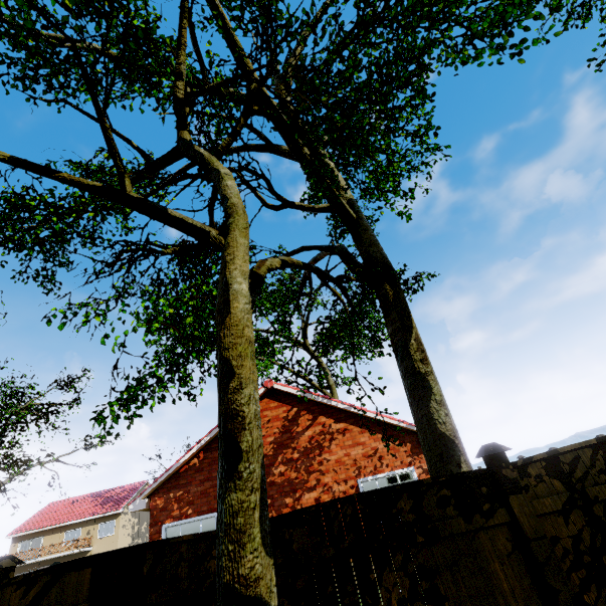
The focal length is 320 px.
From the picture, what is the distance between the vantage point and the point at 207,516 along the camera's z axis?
11.2m

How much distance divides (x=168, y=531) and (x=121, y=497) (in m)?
36.6

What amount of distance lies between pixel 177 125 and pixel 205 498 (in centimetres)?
1179

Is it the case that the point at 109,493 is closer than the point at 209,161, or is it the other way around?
the point at 209,161

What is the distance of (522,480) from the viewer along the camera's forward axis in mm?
3701

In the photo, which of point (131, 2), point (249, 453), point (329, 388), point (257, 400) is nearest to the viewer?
point (249, 453)

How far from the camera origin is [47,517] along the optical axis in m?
38.6

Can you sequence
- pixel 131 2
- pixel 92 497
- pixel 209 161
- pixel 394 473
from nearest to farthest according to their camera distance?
pixel 209 161 < pixel 131 2 < pixel 394 473 < pixel 92 497

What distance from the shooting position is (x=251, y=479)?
2535 mm

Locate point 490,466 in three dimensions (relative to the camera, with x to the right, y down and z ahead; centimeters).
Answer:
(218, 191, 379)

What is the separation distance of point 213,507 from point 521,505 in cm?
1080

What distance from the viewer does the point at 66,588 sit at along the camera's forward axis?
3.66 m

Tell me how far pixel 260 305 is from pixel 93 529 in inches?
1426

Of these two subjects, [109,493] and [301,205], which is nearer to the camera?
[301,205]

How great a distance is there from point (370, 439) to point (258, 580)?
10.5 metres

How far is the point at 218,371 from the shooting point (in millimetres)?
3104

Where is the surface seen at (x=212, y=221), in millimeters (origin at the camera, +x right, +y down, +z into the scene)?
(-2546, -2284, 8957)

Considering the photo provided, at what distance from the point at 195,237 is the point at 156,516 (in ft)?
38.2

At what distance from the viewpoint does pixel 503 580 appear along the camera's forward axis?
3290mm

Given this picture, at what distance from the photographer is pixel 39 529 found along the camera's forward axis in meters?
36.3

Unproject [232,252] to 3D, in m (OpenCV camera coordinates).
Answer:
(-0.87, -0.62, 3.94)

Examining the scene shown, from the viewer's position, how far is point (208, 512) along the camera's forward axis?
1127cm

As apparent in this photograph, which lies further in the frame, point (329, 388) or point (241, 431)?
point (329, 388)
